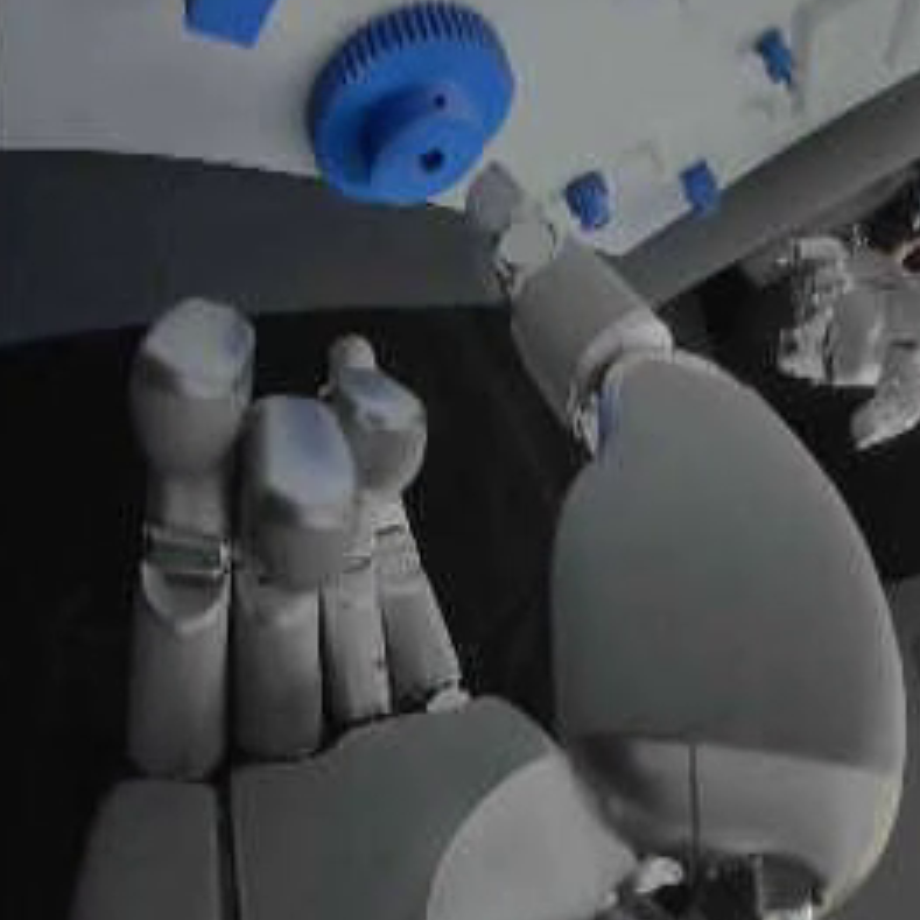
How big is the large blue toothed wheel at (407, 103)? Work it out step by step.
Actual size ≈ 6.1 cm
Opposite edges: (347, 194), (469, 11)
Size in the image = √((469 − 347)² + (194 − 11)²) = 220 px
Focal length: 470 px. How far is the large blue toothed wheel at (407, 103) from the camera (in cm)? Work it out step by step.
Depth = focal length × actual size / size in the image = 470 × 6.1 / 220 = 13.0 cm
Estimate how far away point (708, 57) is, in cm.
16.1
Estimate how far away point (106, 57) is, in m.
0.08
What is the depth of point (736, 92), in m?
0.19
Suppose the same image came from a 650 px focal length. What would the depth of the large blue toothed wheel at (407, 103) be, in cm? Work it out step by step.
Depth = focal length × actual size / size in the image = 650 × 6.1 / 220 = 18.0 cm
